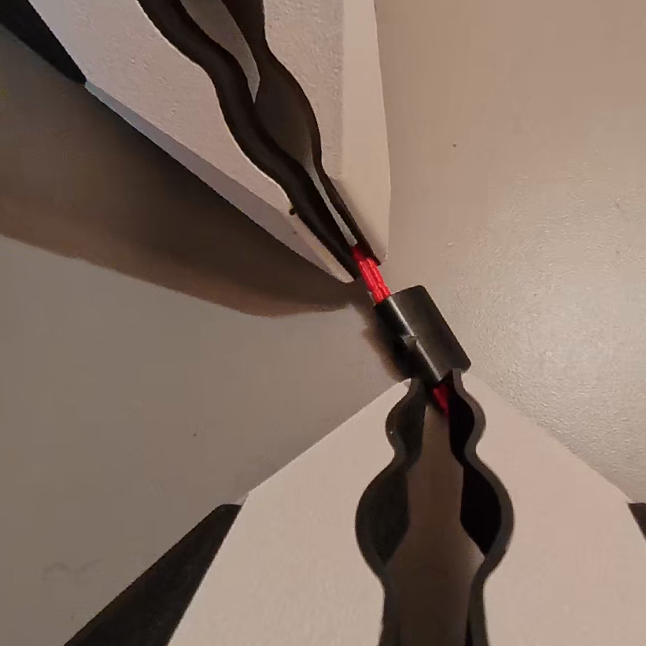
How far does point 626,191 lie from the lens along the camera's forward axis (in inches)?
6.81

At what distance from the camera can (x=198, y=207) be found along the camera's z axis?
0.180 meters

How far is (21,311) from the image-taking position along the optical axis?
17.1 centimetres

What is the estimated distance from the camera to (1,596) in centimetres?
14.4

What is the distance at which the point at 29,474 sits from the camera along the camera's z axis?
0.155 meters

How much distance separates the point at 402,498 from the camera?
3.98 inches
